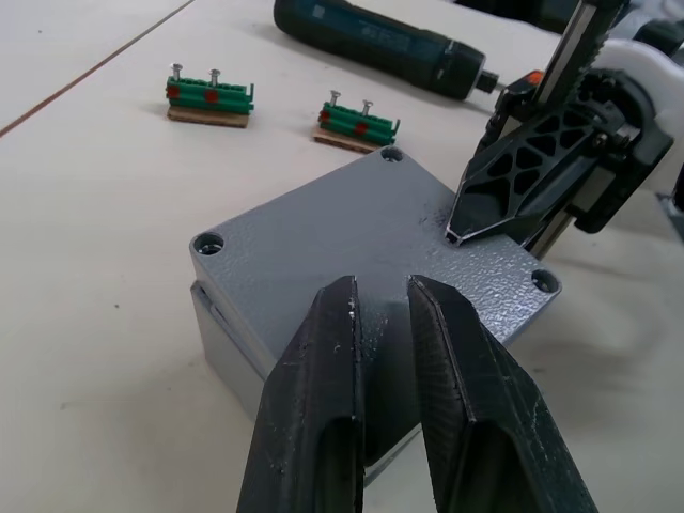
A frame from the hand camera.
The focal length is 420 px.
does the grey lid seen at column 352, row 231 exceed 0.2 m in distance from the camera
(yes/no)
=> No
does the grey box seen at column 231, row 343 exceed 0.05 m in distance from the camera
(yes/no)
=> Yes
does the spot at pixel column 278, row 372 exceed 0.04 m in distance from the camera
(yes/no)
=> Yes
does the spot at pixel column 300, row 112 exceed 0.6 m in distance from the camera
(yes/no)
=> No
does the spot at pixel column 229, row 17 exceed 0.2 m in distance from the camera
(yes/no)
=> Yes
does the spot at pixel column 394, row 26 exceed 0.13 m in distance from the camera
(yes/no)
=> Yes
